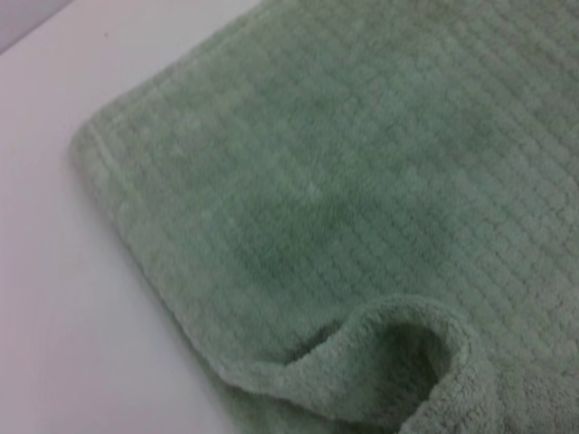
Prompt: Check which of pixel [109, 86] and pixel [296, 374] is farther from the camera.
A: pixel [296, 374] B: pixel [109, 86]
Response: B

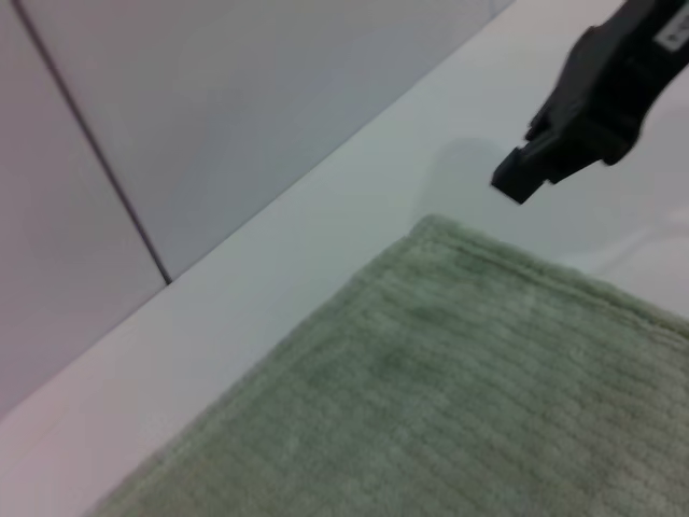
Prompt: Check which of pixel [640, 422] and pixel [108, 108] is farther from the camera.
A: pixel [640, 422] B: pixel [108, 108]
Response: B

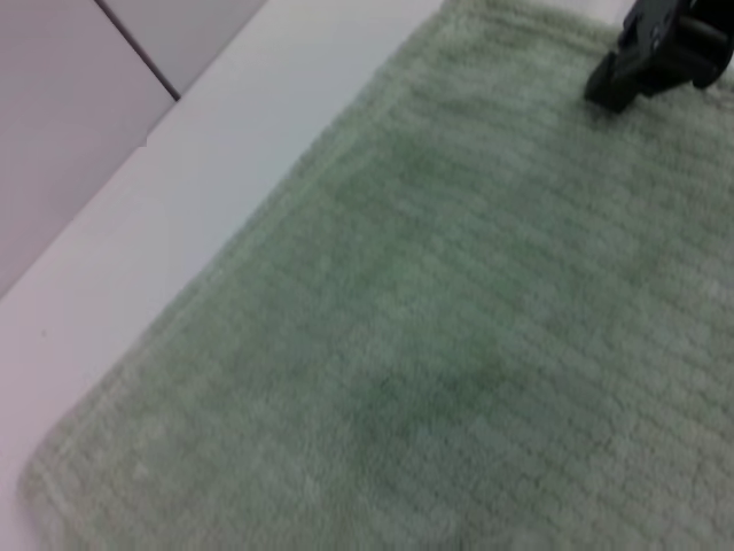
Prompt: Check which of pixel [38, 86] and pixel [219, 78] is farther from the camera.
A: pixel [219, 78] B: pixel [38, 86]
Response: A

